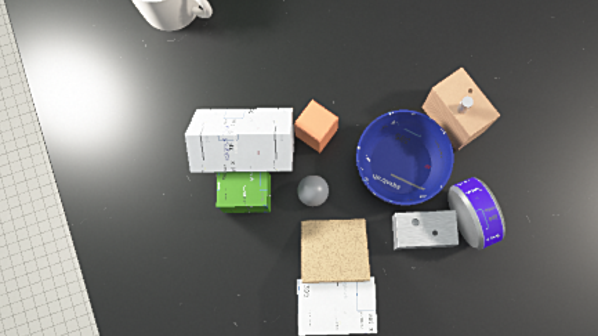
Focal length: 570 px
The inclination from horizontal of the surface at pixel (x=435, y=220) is 0 degrees.
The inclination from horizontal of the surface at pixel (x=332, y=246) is 29 degrees.
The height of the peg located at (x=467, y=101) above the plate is 2.7 centimetres.
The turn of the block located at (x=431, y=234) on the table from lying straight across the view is 2 degrees.
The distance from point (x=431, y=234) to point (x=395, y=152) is 12.0 centimetres.
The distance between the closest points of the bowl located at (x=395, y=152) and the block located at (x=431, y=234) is 0.9 centimetres.
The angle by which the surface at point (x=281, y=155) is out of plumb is 50 degrees.
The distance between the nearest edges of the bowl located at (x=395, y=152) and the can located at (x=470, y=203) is 0.7 centimetres.
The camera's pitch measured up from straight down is 13 degrees.
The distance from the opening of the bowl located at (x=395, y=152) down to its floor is 3.7 centimetres.
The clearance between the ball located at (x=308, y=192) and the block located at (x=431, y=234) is 8.8 centimetres.
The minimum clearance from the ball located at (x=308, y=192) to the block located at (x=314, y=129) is 3.5 centimetres.
